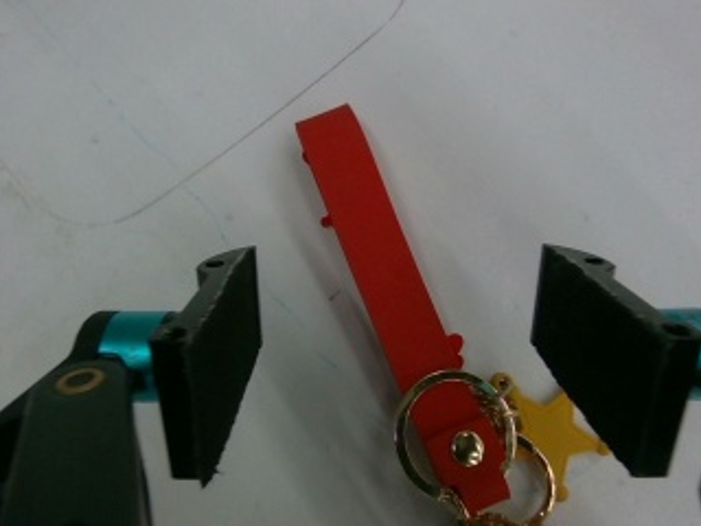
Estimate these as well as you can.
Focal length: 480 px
Question: What distance is point [443, 165] from the camera at (centimetres)? Digits only.
Answer: 14.0

Question: Depth-wise, which is further back, point [178, 353] or the yellow star charm seen at [553, 432]?
Answer: yellow star charm seen at [553, 432]

Question: Is it point [318, 95] or point [404, 327] that's closer to the camera?
Answer: point [404, 327]

Question: Estimate how far from the lens point [279, 169] is. In centimetres, please. Digits only.
Answer: 13.8

Question: For this image, determine the depth of the red strap keychain seen at [382, 272]. In centimetres, please. Digits only.
Answer: 12.2

Question: Estimate depth: point [537, 27]. In centimetres, please. Digits only.
Answer: 14.9

